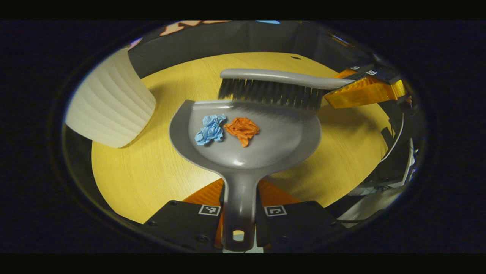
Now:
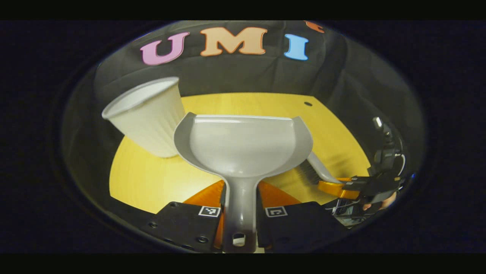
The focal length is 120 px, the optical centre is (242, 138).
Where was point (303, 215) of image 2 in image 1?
on the gripper
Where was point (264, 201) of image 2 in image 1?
on the gripper
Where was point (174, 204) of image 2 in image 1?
on the gripper
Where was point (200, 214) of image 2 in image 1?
on the gripper
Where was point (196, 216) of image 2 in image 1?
on the gripper
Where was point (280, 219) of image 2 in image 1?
on the gripper
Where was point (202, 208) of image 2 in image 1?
on the gripper
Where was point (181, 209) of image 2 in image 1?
on the gripper
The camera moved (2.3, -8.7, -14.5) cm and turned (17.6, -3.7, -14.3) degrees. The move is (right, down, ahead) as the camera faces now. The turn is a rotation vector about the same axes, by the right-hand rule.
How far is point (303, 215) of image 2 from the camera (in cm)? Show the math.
In image 1: it moves with the camera, so can't triangulate
Depth: about 5.7 cm
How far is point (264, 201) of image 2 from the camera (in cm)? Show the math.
In image 1: it moves with the camera, so can't triangulate
Depth: about 8.9 cm
